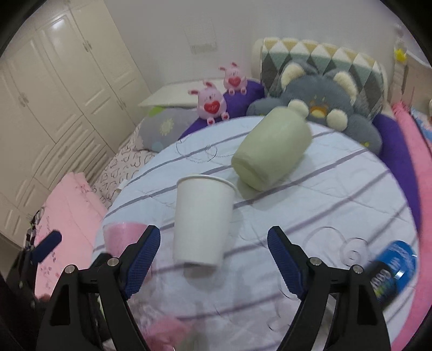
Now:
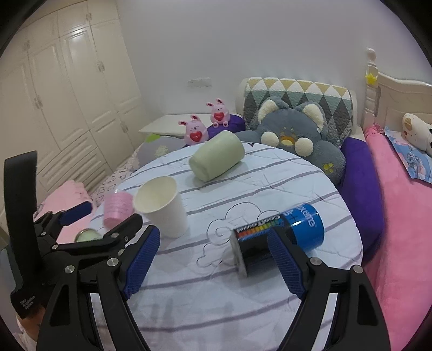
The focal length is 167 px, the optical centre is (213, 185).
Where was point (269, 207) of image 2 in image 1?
[353, 232]
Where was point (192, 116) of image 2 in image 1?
[205, 83]
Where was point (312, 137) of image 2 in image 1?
[346, 110]
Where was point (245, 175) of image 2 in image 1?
[313, 178]
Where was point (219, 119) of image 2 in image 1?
[236, 85]
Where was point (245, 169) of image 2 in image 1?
[311, 167]
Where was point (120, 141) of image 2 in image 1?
[118, 120]
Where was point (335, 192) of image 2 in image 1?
[406, 202]
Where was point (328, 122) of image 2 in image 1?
[359, 94]
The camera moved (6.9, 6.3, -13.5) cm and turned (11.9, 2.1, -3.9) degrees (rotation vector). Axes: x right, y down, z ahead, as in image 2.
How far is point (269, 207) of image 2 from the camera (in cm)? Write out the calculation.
In image 1: (353, 232)
Lens distortion: too large to triangulate
Depth by eye ≈ 27.1 cm
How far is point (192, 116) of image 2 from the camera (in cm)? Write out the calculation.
In image 1: (205, 83)
Lens distortion: too large to triangulate
Depth by eye ≈ 70.9 cm
